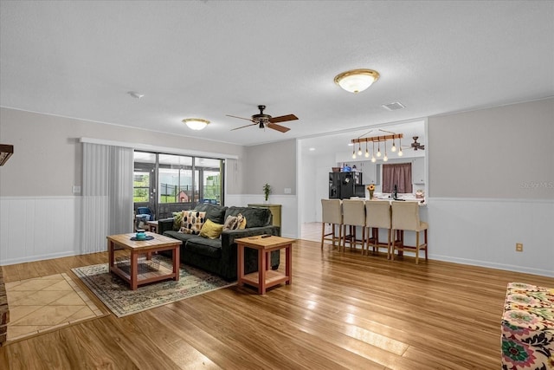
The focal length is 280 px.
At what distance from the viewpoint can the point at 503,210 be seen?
4.32 m

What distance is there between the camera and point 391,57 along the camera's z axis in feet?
9.11

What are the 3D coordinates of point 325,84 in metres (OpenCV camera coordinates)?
(0.59, -1.24, 3.50)

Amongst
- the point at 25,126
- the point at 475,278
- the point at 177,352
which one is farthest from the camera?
the point at 25,126

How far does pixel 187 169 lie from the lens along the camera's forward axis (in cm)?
712

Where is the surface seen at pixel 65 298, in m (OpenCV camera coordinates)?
(-2.32, 1.24, 3.10)

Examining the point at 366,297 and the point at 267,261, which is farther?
the point at 267,261

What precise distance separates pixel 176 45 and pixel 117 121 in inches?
141

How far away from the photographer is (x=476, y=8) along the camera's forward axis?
2020mm

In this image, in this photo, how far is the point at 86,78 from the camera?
3314 mm

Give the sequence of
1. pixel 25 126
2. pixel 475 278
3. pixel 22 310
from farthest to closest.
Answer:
1. pixel 25 126
2. pixel 475 278
3. pixel 22 310

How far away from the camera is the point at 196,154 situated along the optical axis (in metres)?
7.12

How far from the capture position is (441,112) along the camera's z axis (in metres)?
4.72

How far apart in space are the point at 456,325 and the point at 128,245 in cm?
358

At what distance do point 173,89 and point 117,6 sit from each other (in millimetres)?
1686

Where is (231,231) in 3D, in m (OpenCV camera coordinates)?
(-0.60, 0.61, 3.72)

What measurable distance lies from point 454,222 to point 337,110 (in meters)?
2.71

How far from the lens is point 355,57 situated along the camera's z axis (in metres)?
2.78

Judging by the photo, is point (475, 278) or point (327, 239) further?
point (327, 239)

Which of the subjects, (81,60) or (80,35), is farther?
(81,60)

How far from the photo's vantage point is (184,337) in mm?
2318

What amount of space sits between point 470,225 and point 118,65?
17.7 feet

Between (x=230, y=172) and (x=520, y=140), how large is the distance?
6156 mm
